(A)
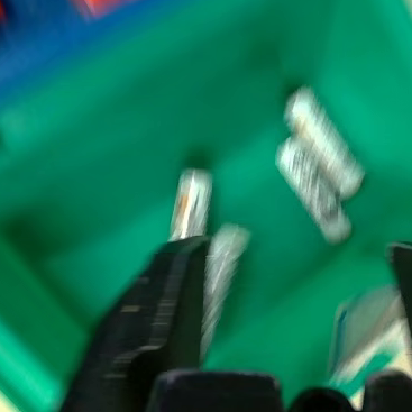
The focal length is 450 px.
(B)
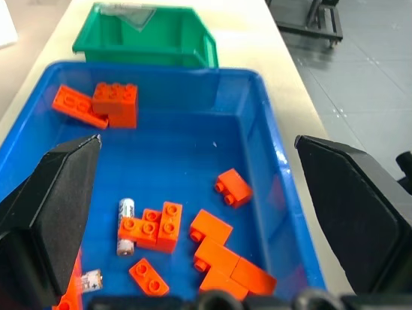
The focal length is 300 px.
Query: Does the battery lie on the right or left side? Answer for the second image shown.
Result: Left
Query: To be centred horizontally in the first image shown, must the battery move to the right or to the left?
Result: Left
